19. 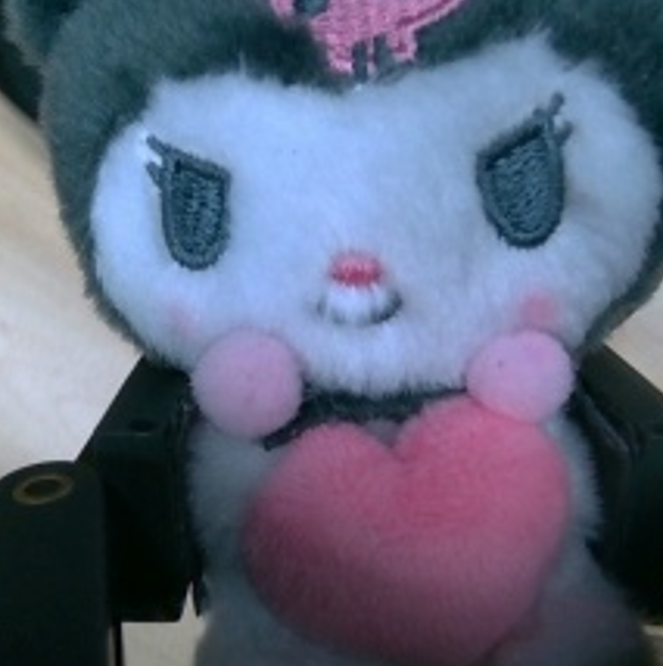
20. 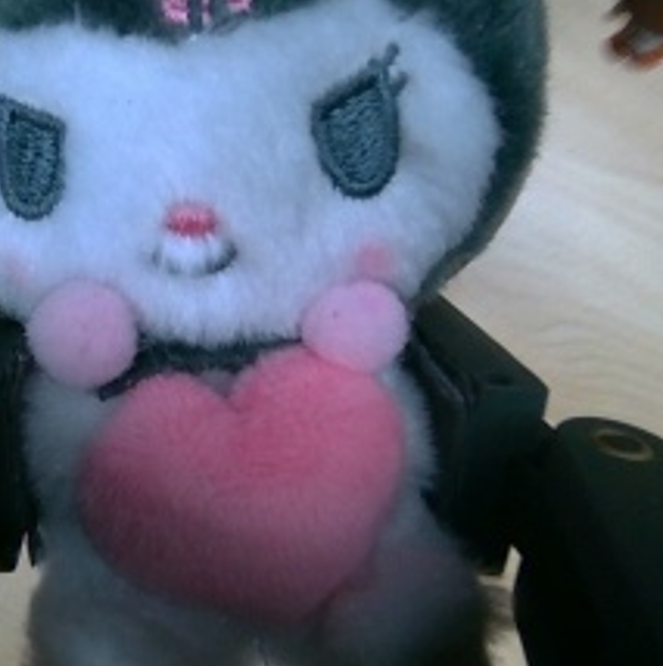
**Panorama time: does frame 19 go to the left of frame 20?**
Yes.

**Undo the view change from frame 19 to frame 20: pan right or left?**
Left.

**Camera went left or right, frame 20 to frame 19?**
Left.

